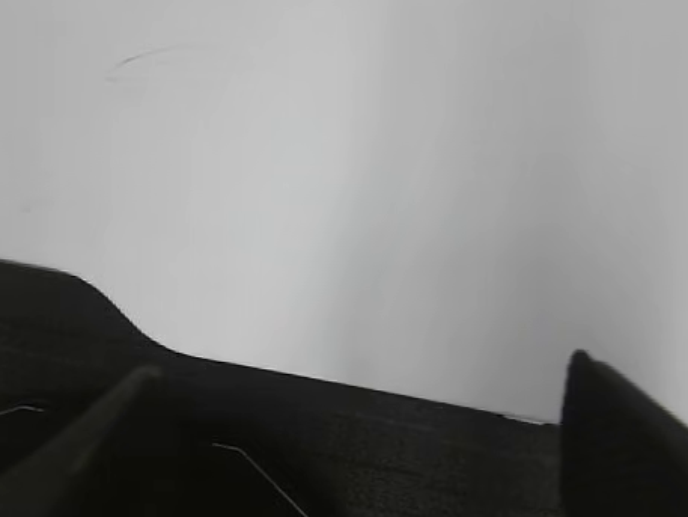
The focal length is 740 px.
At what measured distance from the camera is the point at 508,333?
0.302 meters

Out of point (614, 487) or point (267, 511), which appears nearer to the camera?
point (614, 487)

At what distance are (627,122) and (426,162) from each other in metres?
0.088

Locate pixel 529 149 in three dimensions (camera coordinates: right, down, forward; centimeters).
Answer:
(8.0, -4.7, 31.6)

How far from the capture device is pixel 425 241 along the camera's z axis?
1.021ft

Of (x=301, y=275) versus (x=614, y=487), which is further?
(x=301, y=275)

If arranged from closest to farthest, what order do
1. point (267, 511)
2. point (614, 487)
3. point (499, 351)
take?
point (614, 487)
point (499, 351)
point (267, 511)

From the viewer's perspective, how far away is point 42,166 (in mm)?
324

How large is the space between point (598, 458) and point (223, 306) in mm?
224

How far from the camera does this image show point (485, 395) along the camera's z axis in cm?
29.8

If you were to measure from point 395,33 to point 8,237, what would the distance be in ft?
0.615

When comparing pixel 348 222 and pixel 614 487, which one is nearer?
pixel 614 487

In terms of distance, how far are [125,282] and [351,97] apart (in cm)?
12.5

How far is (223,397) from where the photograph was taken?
1.012 m

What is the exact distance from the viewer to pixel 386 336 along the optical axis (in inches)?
11.98

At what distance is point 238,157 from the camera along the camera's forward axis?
32.1 centimetres

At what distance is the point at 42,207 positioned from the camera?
32.1 cm

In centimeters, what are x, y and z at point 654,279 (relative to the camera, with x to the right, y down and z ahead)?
(12.9, 0.9, 30.4)

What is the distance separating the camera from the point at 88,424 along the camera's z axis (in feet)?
0.325

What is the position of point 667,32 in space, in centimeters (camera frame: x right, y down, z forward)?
(14.3, -10.0, 32.3)

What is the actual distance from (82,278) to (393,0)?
181 millimetres

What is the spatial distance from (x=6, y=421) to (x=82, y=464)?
1.031 metres

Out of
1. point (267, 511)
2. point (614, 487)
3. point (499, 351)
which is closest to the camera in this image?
point (614, 487)
